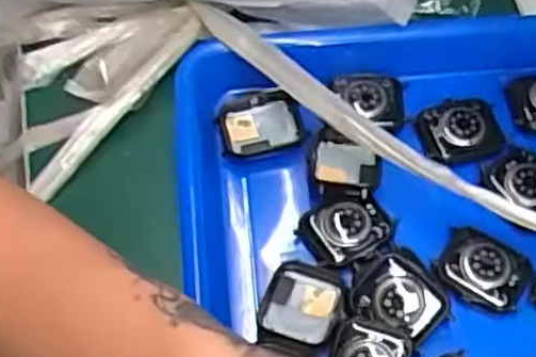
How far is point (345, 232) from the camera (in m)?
0.378
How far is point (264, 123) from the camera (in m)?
0.406
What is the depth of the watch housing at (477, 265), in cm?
37.7
